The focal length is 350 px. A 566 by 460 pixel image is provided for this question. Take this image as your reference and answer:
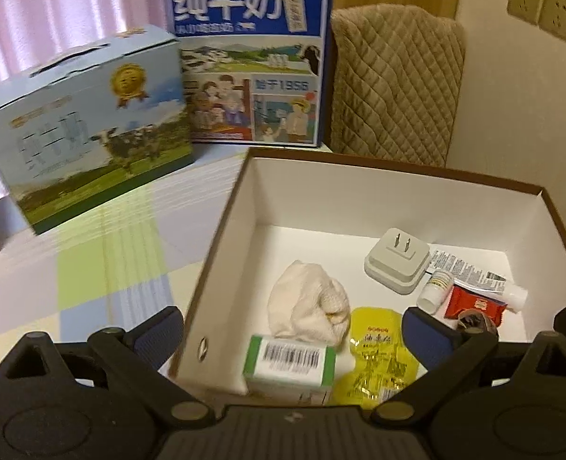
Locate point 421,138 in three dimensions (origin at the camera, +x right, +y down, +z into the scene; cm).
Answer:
(33.7, -22.4, 79.1)

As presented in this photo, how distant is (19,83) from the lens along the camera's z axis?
326 mm

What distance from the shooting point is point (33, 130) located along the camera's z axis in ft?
1.093

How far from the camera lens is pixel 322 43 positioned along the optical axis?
42.2 cm

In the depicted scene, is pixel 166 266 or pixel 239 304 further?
pixel 166 266

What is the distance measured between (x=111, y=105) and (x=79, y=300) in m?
0.240

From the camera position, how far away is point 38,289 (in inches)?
14.31

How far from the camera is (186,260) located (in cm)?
40.4

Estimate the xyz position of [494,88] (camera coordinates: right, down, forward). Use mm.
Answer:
(500, -336, 678)

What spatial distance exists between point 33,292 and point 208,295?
0.907ft

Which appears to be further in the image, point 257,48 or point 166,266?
point 257,48

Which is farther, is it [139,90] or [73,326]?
[139,90]

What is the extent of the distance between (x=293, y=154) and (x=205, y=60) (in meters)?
0.222

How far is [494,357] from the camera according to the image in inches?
3.10

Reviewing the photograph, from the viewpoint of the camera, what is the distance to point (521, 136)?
662mm

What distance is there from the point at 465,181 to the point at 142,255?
1.253ft

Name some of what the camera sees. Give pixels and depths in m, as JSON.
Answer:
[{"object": "red packet", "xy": [475, 305], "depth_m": 0.330}, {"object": "open white-lined cardboard box", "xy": [397, 199], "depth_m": 0.373}, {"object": "yellow packet", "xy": [374, 350], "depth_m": 0.310}, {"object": "small white bottle", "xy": [435, 291], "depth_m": 0.344}, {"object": "white plug adapter", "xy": [397, 262], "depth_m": 0.362}, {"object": "tube", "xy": [473, 277], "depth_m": 0.367}]

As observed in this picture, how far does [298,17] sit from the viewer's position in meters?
0.395
